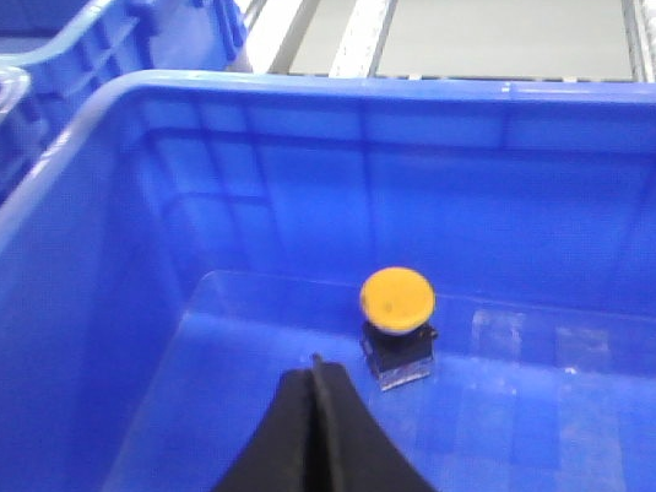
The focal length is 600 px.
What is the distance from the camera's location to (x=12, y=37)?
27.65 inches

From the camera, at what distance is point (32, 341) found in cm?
26.8

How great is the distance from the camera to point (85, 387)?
308 millimetres

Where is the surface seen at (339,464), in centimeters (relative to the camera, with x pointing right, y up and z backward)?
(0.1, -2.9, -8.0)

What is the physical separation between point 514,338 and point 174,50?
337 mm

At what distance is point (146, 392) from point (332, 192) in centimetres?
16.7

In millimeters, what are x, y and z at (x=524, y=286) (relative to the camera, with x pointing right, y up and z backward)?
(117, -24, -363)

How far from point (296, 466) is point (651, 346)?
0.331 meters

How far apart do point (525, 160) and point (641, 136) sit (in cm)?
4.9

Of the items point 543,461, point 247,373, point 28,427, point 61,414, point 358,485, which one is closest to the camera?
point 358,485

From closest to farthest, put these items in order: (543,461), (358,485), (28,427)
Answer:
1. (358,485)
2. (28,427)
3. (543,461)

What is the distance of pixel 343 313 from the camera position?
0.390 metres

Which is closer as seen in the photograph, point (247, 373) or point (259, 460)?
point (259, 460)

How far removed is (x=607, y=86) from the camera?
26.7 centimetres

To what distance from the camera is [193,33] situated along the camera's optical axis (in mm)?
513

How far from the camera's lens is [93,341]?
312mm

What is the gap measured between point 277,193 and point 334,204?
0.034m

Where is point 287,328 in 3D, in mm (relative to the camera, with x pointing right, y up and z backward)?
(-26, -53, -388)

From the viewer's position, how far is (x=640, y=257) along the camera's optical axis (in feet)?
1.065

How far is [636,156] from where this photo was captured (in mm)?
279

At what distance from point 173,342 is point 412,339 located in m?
0.162

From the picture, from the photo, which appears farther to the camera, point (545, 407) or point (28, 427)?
point (545, 407)

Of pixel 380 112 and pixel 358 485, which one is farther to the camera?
pixel 380 112
